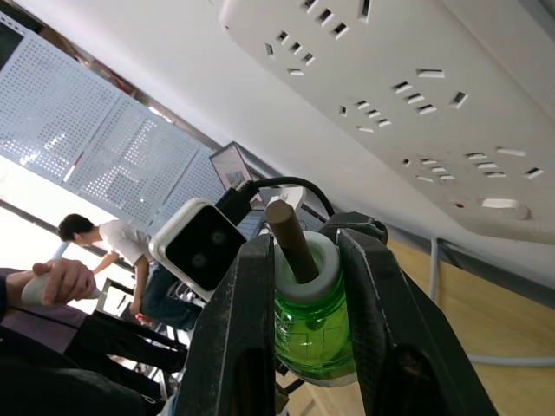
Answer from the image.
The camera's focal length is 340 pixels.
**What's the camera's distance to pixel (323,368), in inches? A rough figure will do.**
4 in

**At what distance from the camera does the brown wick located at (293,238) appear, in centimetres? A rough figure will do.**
8 cm

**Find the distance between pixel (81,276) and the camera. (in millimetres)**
563 mm

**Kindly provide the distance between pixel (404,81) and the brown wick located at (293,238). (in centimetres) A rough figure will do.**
7 cm

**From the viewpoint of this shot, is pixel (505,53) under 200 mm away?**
yes

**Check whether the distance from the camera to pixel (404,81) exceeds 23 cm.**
no

